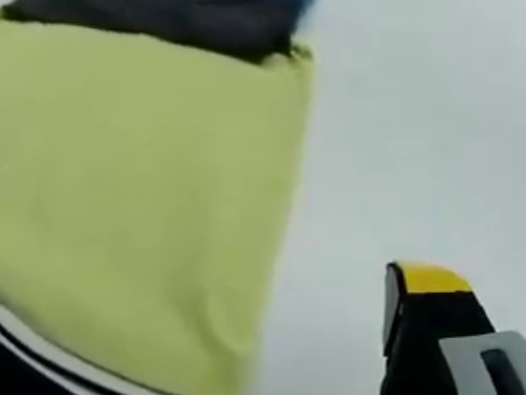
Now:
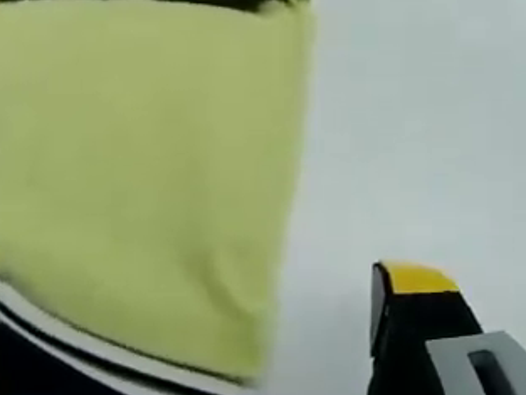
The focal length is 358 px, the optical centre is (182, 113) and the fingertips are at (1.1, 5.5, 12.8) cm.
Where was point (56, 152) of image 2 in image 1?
[59, 185]
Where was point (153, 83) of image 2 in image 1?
[157, 128]
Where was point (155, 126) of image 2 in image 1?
[156, 171]
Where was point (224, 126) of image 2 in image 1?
[221, 178]
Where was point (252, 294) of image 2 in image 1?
[238, 335]
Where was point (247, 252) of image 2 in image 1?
[235, 296]
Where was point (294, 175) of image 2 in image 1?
[284, 228]
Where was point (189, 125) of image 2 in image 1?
[188, 173]
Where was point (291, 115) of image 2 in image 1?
[285, 172]
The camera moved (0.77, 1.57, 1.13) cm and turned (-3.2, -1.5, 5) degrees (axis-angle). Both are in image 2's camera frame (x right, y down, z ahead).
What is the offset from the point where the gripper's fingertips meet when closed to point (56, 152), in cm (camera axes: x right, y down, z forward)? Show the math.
In image 1: (59, 185)
Lens distortion: too large to triangulate
Depth ≈ 19.6 cm
Right of the camera ≈ -7.3 cm
Down from the camera ≈ 2.2 cm
From the fingertips = (right, down, depth) − fingertips = (-7.3, 2.2, 19.6) − (1.1, 5.5, 12.8) = (-8.4, -3.3, 6.8) cm
Between the fingers? no
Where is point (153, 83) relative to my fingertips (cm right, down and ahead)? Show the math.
In image 1: (157, 128)
Lens distortion: small
With the camera's turn undone = (157, 128) rotated by (3.2, 1.5, -5) degrees = (167, 110)
Shift in y = 110 − 83 = 27 px
Pixels from centre = 110 − 113 = -3 px
Depth = (focal length × move down − pixels from centre × move ahead) ÷ shift = (358 × 1.57 − (-3) × 1.13) ÷ 27 = (562.06 − (-3.39)) ÷ 27 = 565.45 ÷ 27 = 20.9 cm
Right of the camera = (x − centre x) × depth ÷ focal length = (153 − 182) × 20.9 ÷ 358 = -1.7 cm
Down from the camera = (y − centre y) × depth ÷ focal length = (83 − 113) × 20.9 ÷ 358 = -1.8 cm
From the fingertips = (right, down, depth) − fingertips = (-1.7, -1.8, 20.9) − (1.1, 5.5, 12.8) = (-2.8, -7.3, 8.1) cm
Between the fingers? no
